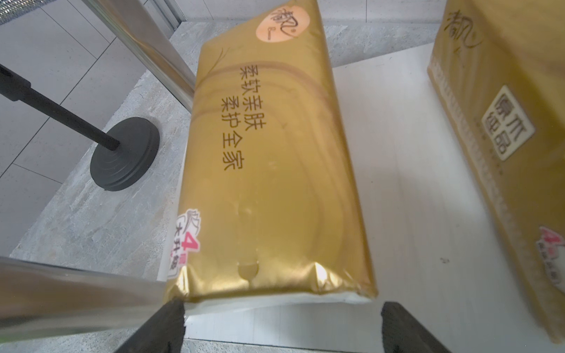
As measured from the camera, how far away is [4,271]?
0.297ft

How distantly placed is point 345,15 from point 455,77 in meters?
0.280

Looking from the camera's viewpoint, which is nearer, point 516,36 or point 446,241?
point 516,36

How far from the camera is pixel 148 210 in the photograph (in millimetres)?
316

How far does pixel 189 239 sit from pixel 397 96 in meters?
0.172

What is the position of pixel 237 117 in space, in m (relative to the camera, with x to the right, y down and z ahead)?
(-0.023, -0.027, 0.116)

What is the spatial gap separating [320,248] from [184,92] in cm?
18.8

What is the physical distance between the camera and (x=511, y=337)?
110mm

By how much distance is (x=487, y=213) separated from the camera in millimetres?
132

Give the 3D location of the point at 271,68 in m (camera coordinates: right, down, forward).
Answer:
(-0.006, -0.052, 0.123)

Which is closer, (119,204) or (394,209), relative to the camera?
(394,209)

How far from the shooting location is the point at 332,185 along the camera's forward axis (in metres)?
0.090

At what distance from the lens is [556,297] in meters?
0.092

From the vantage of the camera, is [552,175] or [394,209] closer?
[552,175]

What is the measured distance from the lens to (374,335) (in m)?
0.127

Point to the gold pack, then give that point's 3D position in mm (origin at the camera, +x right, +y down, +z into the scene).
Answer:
(268, 172), at (-6, -1, 99)

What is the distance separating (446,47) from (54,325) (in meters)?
0.233

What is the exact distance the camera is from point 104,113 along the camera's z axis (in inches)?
18.70
